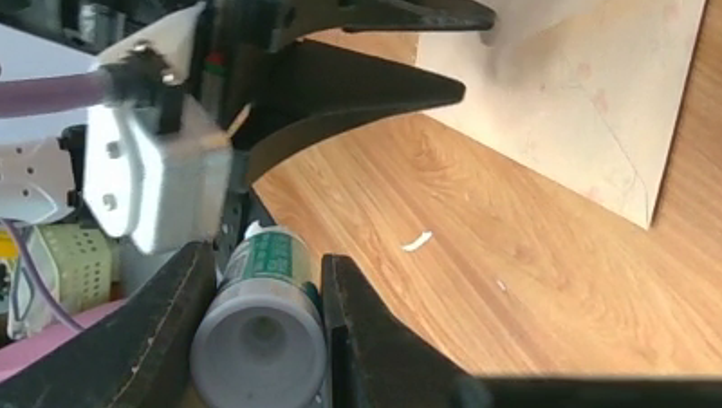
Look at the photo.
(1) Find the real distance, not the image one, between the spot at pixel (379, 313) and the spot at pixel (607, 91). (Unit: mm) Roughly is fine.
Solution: 228 millimeters.
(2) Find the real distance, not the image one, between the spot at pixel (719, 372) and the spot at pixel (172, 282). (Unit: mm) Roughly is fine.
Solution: 230 millimeters.
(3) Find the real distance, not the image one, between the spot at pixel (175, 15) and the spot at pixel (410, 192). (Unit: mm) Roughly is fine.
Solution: 215 millimeters.
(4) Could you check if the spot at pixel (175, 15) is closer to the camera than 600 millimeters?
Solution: Yes.
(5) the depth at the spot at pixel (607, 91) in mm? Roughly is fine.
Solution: 309 millimeters.
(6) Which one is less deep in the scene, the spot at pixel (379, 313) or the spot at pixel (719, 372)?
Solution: The spot at pixel (379, 313).
